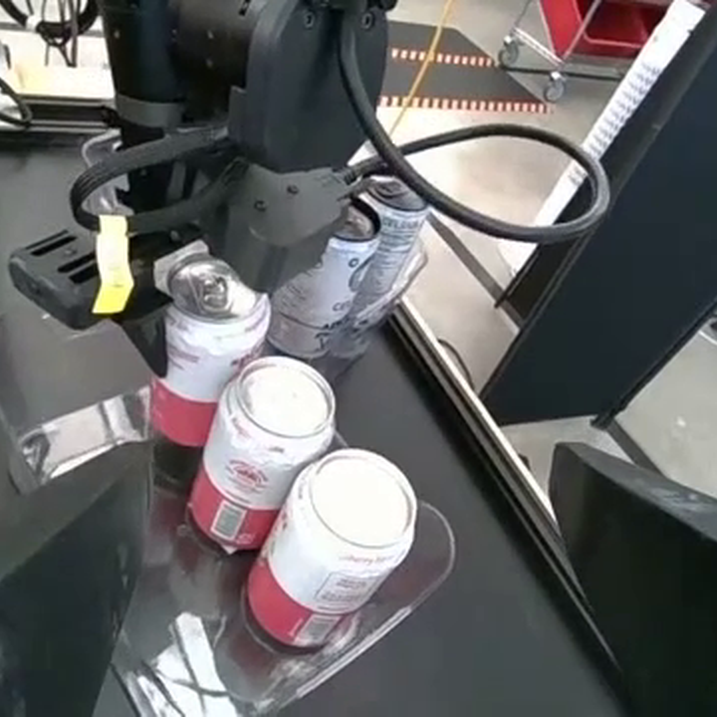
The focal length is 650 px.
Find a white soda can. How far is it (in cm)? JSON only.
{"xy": [341, 540], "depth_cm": 29.9}
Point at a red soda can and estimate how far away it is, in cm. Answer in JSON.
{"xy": [216, 315], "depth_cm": 35.1}
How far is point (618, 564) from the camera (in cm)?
8.5
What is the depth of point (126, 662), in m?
0.35
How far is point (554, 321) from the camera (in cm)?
144.0
